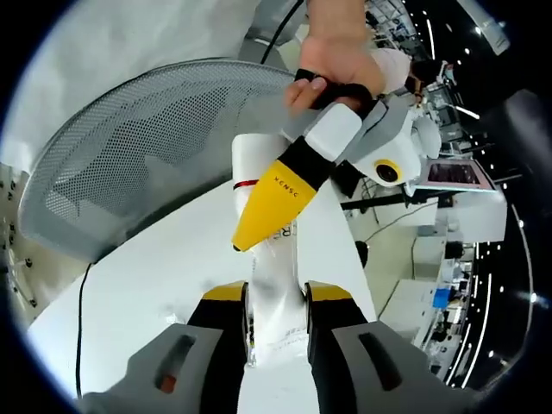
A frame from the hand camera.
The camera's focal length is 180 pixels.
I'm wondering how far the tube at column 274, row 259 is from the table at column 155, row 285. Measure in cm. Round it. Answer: That's roughly 25 cm.
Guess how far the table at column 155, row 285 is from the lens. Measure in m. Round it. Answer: Roughly 0.23 m.
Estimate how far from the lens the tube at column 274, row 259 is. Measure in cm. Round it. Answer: Around 10 cm.
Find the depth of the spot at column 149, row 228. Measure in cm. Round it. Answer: About 24 cm from the camera.
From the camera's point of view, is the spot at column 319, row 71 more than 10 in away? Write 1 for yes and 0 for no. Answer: 0
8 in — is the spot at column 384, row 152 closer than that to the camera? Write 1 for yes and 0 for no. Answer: 1
